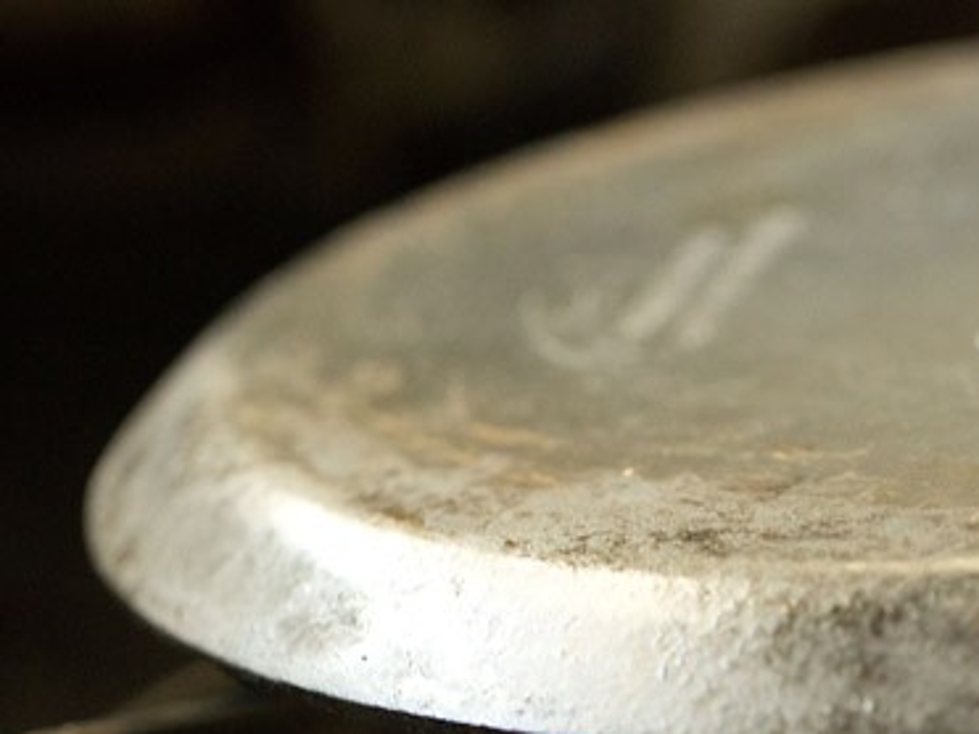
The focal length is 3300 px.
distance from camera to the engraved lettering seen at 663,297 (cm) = 51.4
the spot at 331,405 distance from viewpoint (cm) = 47.6
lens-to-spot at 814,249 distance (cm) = 52.5
